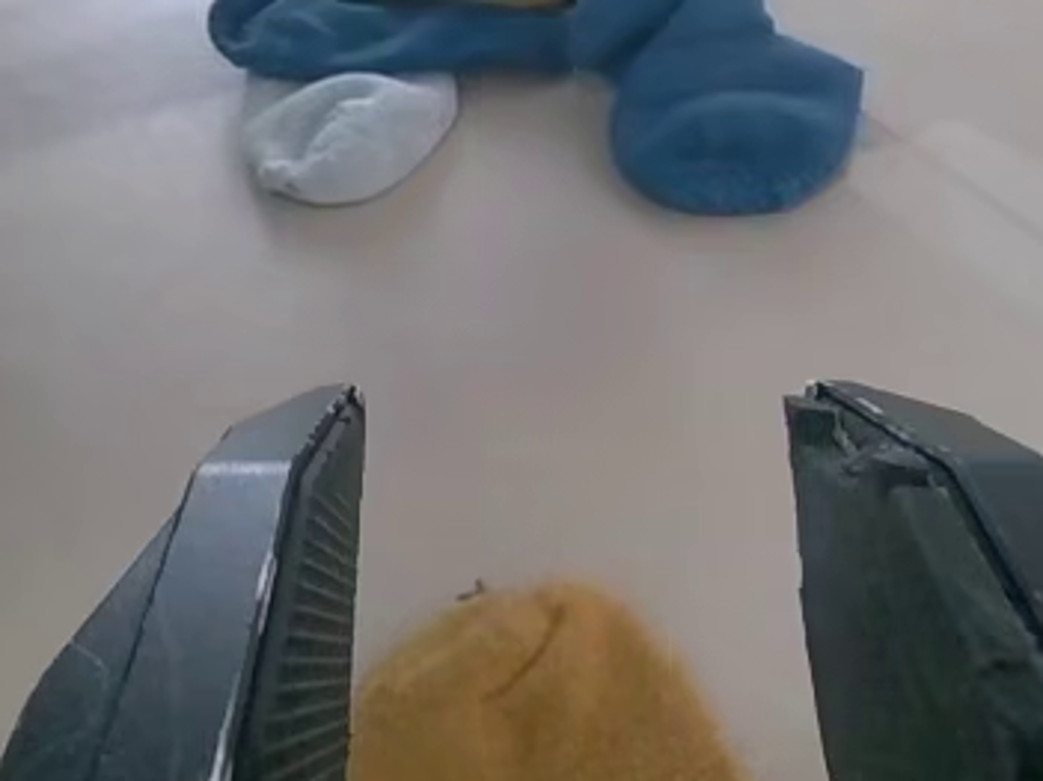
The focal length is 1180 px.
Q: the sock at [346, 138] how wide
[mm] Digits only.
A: 68
